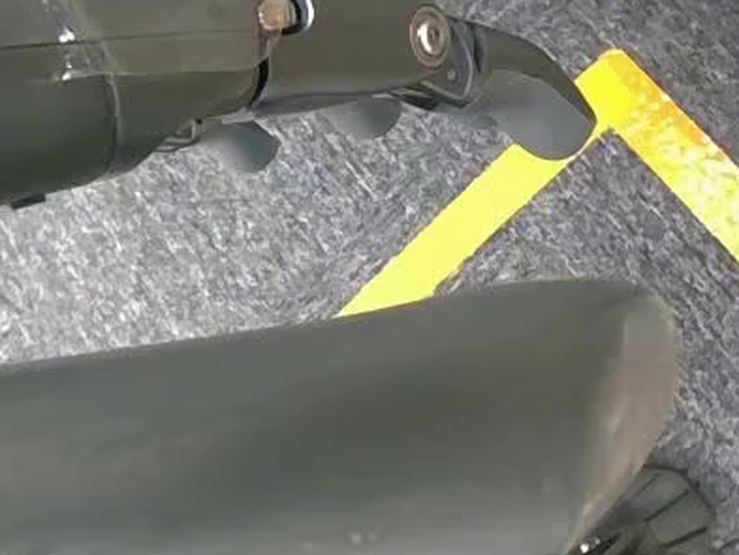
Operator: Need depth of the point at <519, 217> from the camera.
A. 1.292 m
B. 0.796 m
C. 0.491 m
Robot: B
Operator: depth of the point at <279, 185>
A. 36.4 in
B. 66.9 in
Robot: A
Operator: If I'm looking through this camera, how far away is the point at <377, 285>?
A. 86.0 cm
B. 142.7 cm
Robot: A
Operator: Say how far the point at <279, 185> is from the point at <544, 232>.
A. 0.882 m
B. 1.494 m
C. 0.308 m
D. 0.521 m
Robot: C
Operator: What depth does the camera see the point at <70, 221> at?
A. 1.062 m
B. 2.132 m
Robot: A
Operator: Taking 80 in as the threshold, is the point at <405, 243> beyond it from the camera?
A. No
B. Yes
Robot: A
